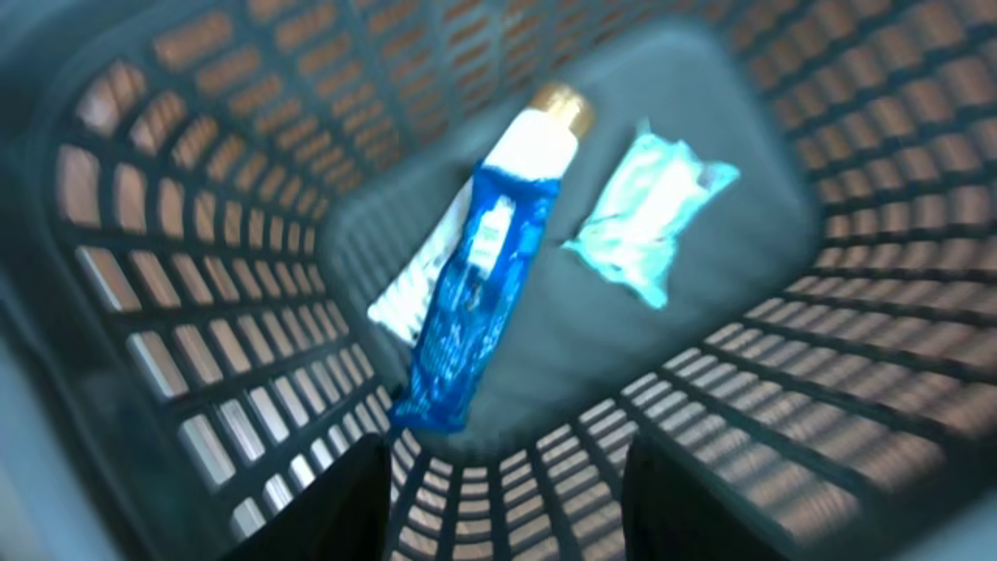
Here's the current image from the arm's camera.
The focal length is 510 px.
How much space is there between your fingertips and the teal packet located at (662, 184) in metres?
Approx. 0.300 m
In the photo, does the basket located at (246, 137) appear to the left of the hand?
Yep
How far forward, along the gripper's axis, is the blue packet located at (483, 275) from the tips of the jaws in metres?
Approx. 0.231 m
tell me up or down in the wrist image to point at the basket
Up
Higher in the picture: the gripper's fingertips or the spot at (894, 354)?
The spot at (894, 354)
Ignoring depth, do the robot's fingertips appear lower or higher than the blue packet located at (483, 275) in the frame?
Lower
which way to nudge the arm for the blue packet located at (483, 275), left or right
Left
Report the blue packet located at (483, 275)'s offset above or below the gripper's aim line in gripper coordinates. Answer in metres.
Down by 0.070 m
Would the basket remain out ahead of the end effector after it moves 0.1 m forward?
Yep
